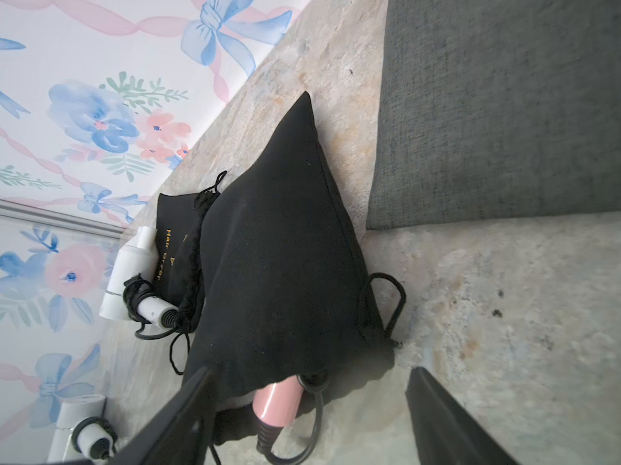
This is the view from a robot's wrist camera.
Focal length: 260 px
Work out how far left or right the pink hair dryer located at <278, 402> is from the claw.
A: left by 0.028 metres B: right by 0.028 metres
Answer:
A
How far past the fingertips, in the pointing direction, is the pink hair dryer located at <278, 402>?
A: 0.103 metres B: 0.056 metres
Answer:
B
